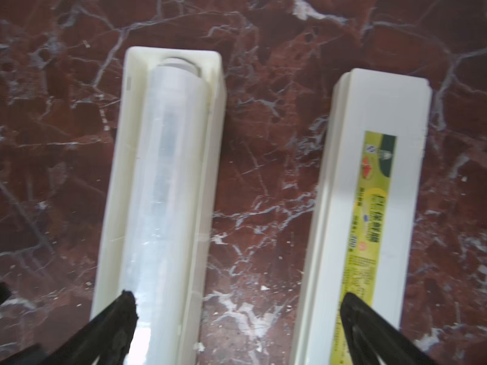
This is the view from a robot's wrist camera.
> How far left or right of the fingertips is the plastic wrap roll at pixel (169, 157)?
left 6.3cm
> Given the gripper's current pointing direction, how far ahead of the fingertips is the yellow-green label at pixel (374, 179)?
12.3cm
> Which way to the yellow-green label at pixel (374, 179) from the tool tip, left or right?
right
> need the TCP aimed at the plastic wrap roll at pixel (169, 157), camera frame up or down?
up
